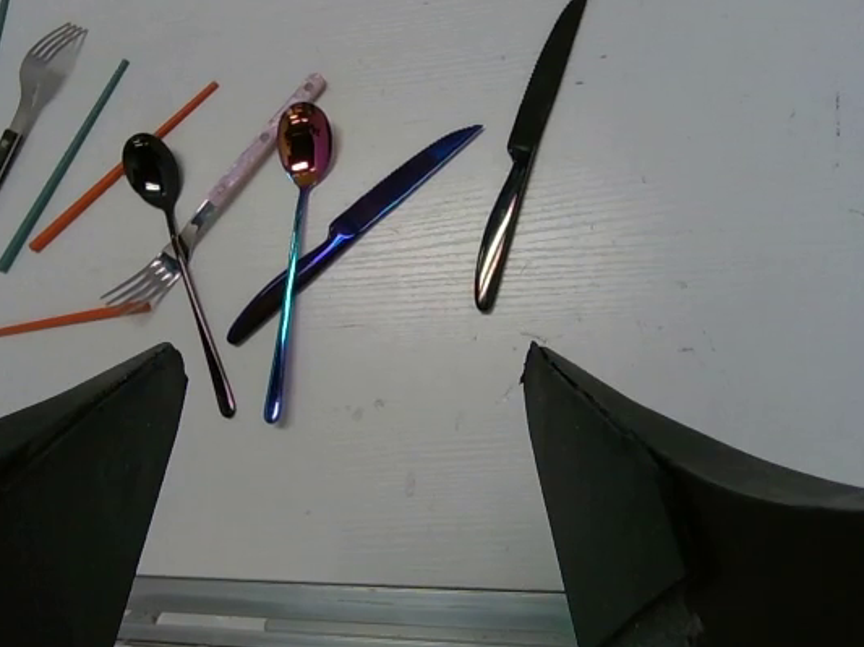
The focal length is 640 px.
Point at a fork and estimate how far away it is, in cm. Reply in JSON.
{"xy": [42, 72], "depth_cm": 50.5}
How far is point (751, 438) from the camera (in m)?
0.34
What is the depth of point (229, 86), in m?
0.46
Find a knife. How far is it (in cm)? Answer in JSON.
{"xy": [550, 67], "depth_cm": 39.5}
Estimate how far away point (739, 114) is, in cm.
36.6
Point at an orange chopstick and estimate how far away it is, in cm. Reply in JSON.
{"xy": [64, 221], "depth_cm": 47.2}
